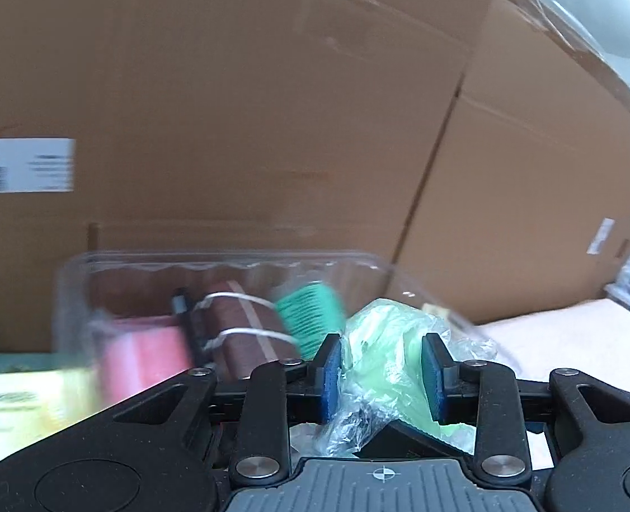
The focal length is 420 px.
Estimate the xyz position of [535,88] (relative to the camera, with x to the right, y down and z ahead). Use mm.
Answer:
(282, -221, 459)

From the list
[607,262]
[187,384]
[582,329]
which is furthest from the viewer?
[607,262]

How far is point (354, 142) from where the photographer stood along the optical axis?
381 millimetres

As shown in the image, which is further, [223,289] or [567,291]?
[567,291]

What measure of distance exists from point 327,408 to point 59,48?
0.922 ft

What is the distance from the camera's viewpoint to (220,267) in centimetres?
35.5

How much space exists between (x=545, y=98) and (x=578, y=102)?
0.319 ft

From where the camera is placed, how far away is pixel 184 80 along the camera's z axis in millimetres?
279

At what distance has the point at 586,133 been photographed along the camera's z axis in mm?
565

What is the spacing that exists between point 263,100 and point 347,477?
12.11 inches

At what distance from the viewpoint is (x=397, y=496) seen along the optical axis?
2.13 inches

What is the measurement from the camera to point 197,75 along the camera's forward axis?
0.28 metres

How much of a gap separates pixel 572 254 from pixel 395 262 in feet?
1.62

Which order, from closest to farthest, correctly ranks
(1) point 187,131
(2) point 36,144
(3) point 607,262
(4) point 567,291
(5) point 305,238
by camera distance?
(2) point 36,144, (1) point 187,131, (5) point 305,238, (4) point 567,291, (3) point 607,262

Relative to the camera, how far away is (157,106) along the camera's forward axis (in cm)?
28.0

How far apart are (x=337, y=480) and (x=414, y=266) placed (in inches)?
18.77

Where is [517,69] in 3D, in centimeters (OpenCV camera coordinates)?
(23.8, -22.8, 42.7)

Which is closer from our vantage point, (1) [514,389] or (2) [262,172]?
(1) [514,389]

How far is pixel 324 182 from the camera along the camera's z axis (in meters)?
0.39

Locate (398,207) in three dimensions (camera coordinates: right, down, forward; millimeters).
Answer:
(91, -54, 453)

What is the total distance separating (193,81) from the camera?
0.929 ft

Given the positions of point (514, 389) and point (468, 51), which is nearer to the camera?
point (514, 389)

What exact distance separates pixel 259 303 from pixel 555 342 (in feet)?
1.85
